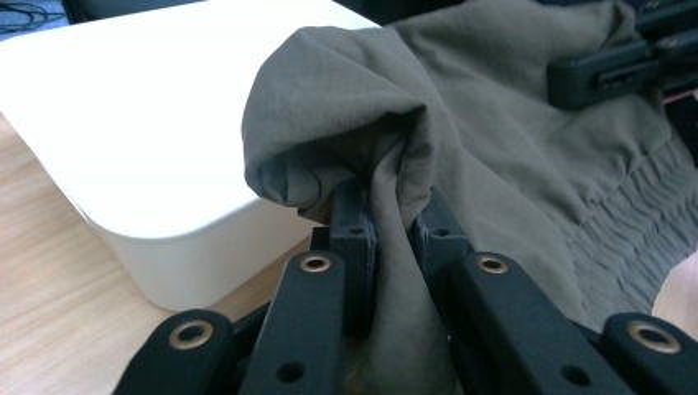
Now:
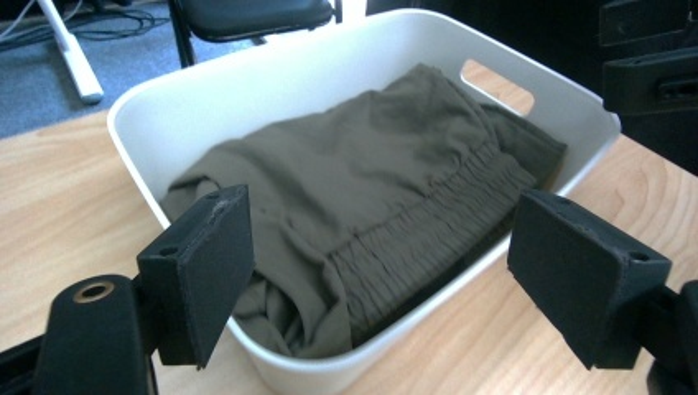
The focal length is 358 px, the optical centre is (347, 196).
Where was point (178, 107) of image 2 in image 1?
[54, 64]
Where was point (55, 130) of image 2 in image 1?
out of view
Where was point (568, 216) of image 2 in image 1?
on the gripper
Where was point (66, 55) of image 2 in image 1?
out of view
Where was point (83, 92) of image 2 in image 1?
out of view
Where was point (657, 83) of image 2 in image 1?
moved
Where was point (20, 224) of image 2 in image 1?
out of view
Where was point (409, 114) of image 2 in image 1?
hidden
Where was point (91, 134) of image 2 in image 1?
out of view
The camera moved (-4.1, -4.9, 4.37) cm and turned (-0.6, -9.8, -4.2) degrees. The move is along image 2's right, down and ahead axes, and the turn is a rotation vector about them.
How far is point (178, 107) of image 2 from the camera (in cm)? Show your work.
Match in image 1: (54, 64)
Lens distortion: small
Corrected for the turn = (54, 64) rotated by (0.6, 9.8, 4.2) degrees = (153, 58)
Shift in y = 58 - 107 = -49 px
Pixels from centre = 58 - 196 = -138 px
Depth = (focal length * move down - pixels from centre * move ahead) / shift = (358 * (-4.9) - (-138) * 4.37) / (-49) = (-1754.2 - (-603.06)) / (-49) = -1151.14 / (-49) = 23.5 cm
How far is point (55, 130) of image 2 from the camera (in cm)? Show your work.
Match in image 1: out of view, so can't triangulate
Depth by eye ≈ 31.1 cm
